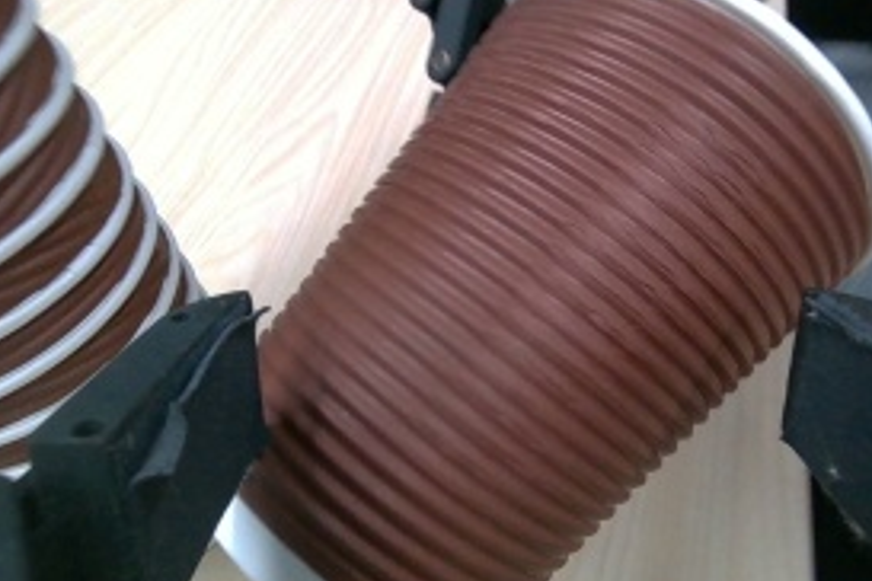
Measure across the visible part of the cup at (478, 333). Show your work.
Real span ≈ 12.5 cm
Edge pixels: (246, 568), (786, 23)
Span in the image = √((786 − 246)² + (568 − 23)²) = 767 px
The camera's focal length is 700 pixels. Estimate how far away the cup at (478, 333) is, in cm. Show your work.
Depth = focal length × real span / span in the image = 700 × 12.5 / 767 = 11.4 cm
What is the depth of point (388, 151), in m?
0.361
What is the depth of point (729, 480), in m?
0.226
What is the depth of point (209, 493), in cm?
8.1
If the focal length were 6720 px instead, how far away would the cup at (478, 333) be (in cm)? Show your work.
Depth = focal length × real span / span in the image = 6720 × 12.5 / 767 = 109.5 cm
